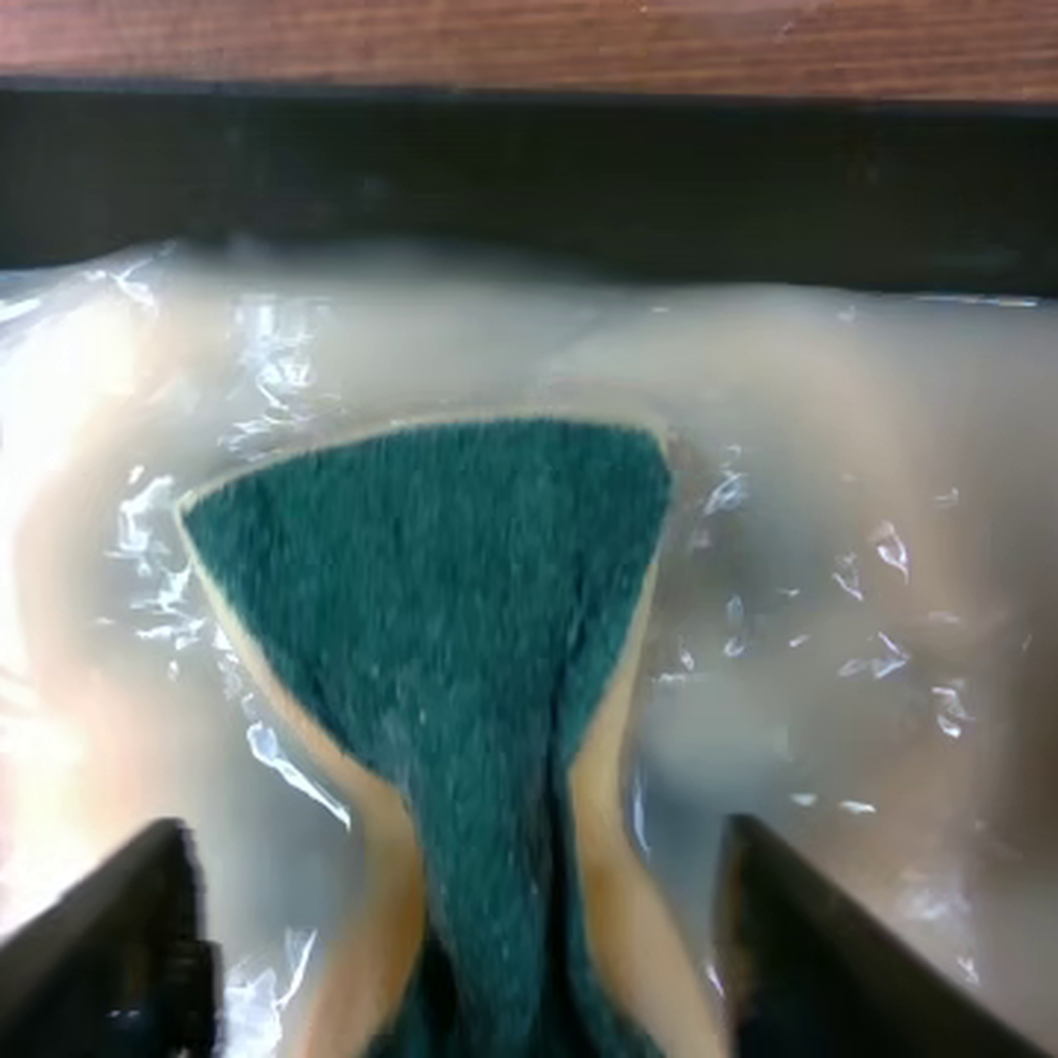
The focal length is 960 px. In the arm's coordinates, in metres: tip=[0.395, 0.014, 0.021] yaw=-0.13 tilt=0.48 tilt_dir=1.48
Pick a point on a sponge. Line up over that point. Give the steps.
Sponge: at (430, 556)
Spot straight below the gripper: (450, 868)
Gap right in the image: about -0.002 m
Gap up in the image: about 0.031 m
Image right, in the arm's axes = (cos(yaw), sin(yaw)) = (cos(-0.13), sin(-0.13)) = (0.992, -0.130)
Image up, in the arm's axes = (-sin(yaw), cos(yaw)) = (0.130, 0.992)
Move = gap right * image right + gap up * image up = -0.002 * (0.992, -0.130) + 0.031 * (0.130, 0.992) = (0.002, 0.031) m
New position = tip + move = (0.395, 0.014) + (0.002, 0.031) = (0.397, 0.045) m
Distance to move = sqrt(0.002^2 + 0.031^2) = 0.031 m
Lined up before the move (within 0.02 m)? 0.031 >= 0.02, so no
